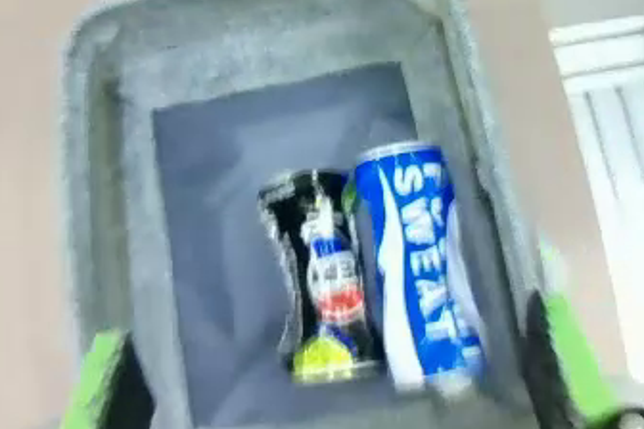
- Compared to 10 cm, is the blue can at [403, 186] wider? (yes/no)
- no
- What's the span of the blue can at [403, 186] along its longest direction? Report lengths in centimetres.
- It comes to about 12.9 cm.
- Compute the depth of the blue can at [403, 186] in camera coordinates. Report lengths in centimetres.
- Approximately 35.7 cm.
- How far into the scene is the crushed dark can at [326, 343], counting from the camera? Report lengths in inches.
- Maybe 13.2 in.
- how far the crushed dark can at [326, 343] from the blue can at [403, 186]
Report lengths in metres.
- 0.090 m or so.
